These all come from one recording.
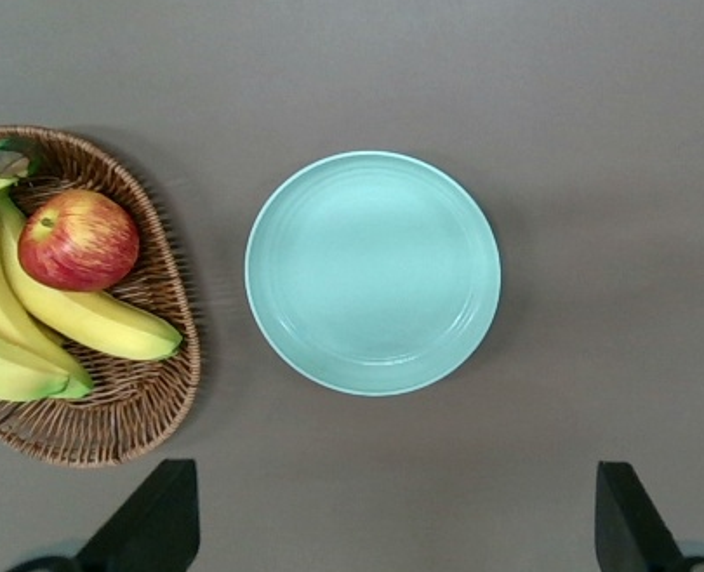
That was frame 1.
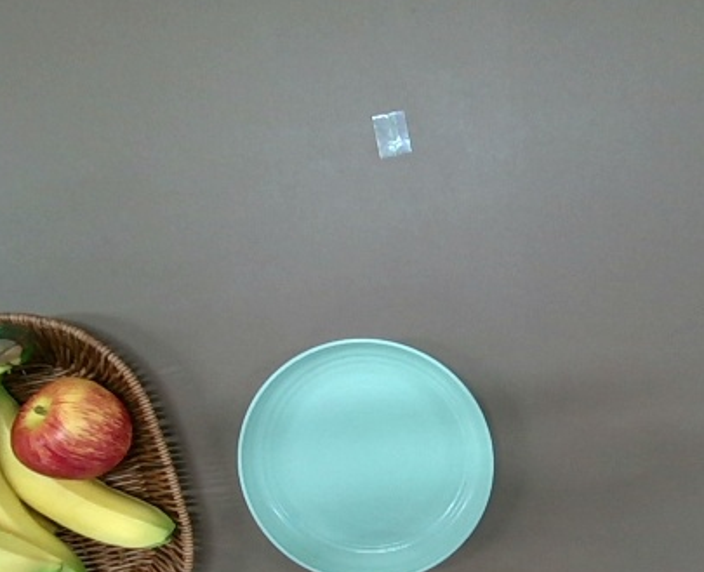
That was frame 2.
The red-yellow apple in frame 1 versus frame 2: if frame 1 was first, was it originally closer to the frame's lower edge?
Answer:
No
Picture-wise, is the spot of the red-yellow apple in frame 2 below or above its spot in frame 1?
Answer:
Below
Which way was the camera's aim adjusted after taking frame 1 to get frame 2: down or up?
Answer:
Up
